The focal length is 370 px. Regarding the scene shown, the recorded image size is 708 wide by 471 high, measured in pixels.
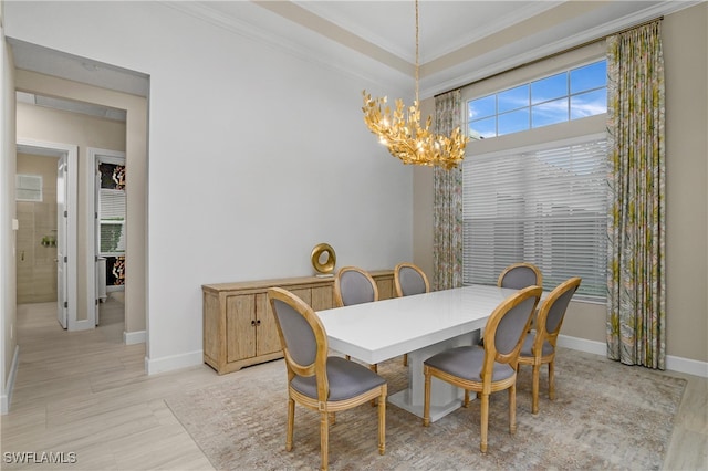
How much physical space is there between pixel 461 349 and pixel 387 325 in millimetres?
639

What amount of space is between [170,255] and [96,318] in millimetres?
2590

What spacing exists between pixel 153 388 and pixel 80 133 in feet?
12.1

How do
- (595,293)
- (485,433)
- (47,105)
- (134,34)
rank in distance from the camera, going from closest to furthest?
(485,433)
(134,34)
(595,293)
(47,105)

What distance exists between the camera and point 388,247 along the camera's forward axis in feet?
17.3

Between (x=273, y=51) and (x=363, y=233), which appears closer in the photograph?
(x=273, y=51)

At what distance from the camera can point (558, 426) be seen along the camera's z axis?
2336 mm

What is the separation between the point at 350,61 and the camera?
454 centimetres

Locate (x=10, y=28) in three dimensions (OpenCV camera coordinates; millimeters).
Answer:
(-2447, -1478, 2625)

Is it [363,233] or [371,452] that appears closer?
[371,452]

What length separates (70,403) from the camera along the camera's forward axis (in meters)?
2.67

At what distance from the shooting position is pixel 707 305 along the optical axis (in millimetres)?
3178

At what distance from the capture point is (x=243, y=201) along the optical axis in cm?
378

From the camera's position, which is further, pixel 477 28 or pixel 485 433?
pixel 477 28

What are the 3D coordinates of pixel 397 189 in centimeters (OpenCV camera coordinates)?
(64, -68, 542)

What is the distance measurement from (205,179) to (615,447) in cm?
367

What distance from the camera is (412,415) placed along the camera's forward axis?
2465mm

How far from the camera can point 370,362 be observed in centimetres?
164

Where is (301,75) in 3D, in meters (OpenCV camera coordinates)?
(-0.60, -1.84, 4.24)

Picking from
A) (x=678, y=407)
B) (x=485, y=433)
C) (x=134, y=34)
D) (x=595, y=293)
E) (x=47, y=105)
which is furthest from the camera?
(x=47, y=105)

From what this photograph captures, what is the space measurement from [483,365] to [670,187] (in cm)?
279

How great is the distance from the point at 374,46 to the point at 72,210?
431cm

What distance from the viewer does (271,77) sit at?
398 cm
